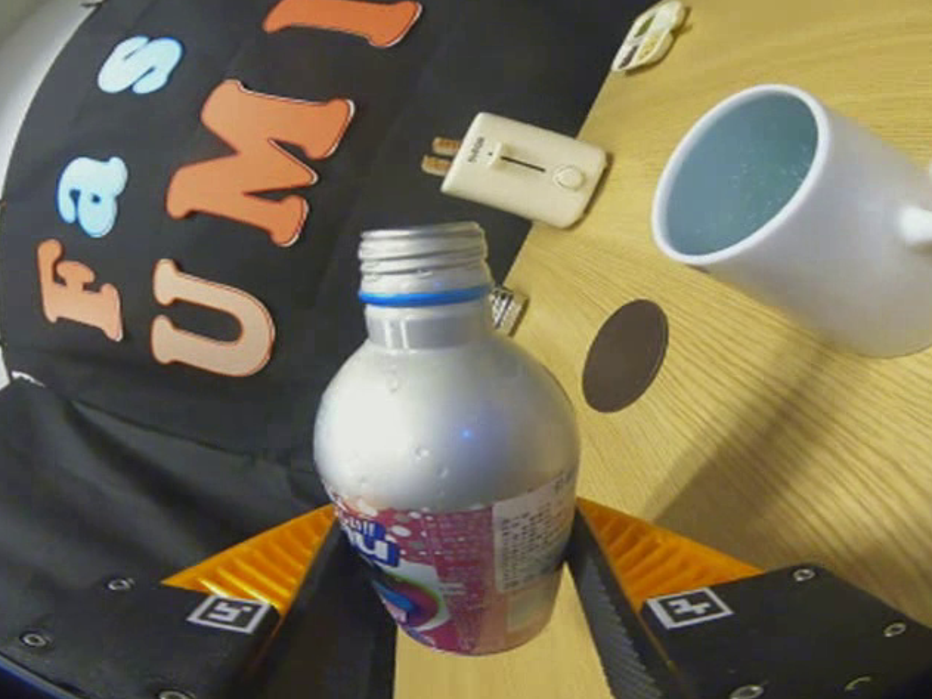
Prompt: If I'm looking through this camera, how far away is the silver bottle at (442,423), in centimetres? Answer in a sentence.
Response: The range from the camera to the silver bottle at (442,423) is 9.8 cm.

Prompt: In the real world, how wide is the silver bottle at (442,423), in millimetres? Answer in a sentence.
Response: The silver bottle at (442,423) has a width of 62 mm.

